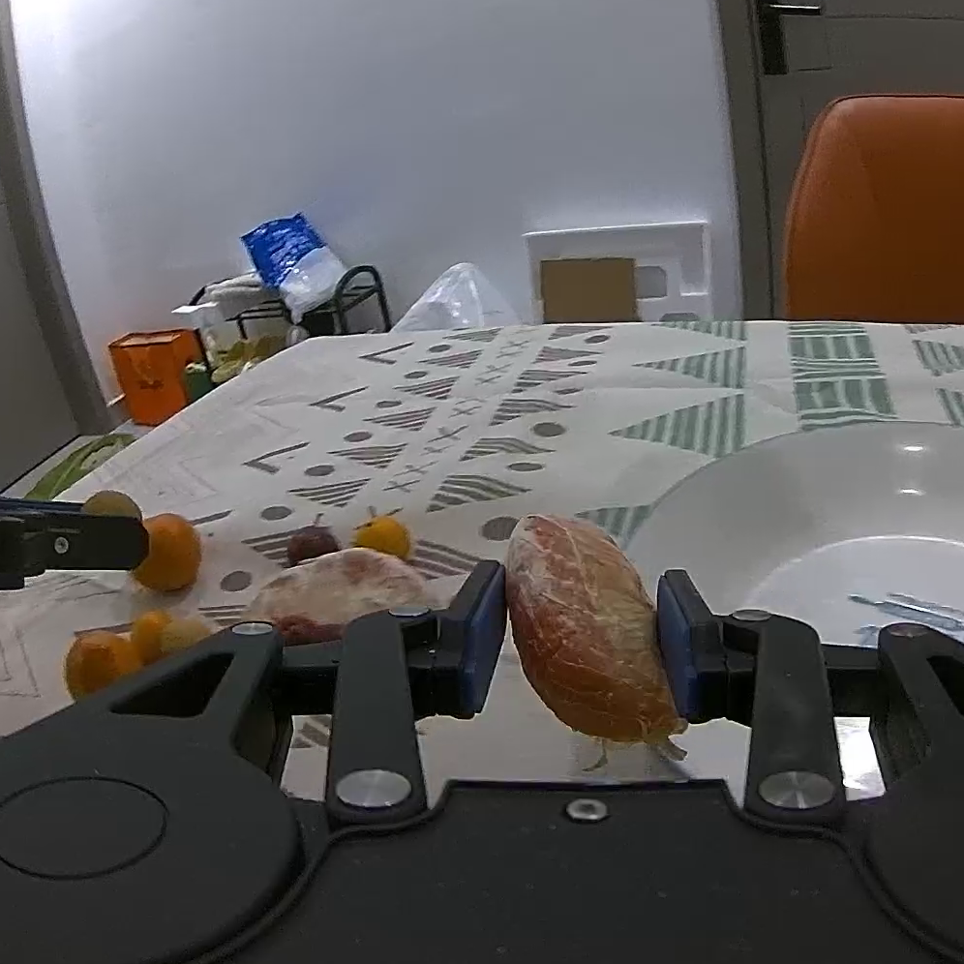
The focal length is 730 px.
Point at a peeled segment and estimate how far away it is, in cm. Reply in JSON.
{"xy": [579, 609], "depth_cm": 11.9}
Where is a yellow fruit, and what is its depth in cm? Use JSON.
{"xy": [101, 657], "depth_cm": 23.3}
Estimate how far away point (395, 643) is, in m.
0.085
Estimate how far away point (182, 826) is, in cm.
4.6
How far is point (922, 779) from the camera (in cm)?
5.4
